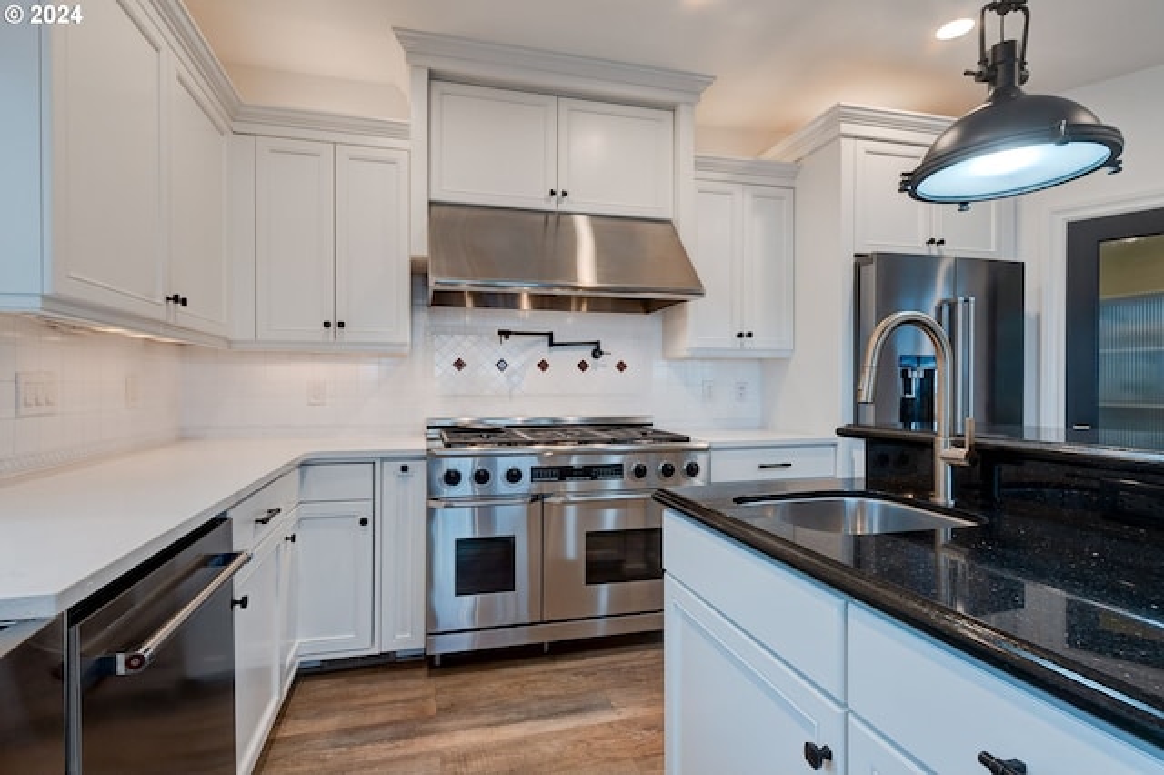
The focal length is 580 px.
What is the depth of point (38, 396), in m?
1.718
